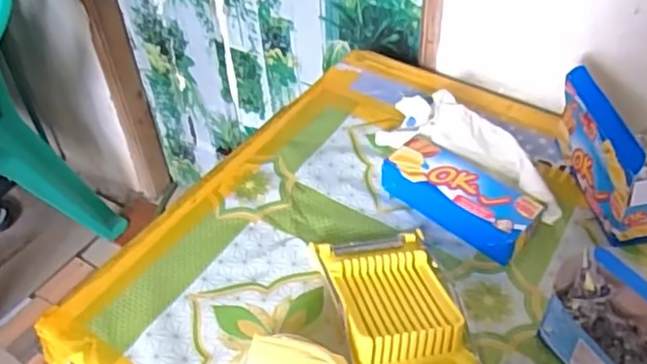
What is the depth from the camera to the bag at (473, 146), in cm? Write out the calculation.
Edges: (377, 132), (561, 216)
Real span parallel to the image plane ≈ 25.0 cm
Span in the image = √((561 − 377)² + (216 − 132)²) = 202 px
Focal length ≈ 630 px
Depth = focal length × real span / span in the image = 630 × 25.0 / 202 = 78.0 cm
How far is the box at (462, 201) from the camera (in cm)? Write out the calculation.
Edges: (391, 154), (520, 234)
Real span parallel to the image plane ≈ 17.5 cm
Span in the image = √((520 − 391)² + (234 − 154)²) = 152 px
Depth = focal length × real span / span in the image = 630 × 17.5 / 152 = 72.5 cm
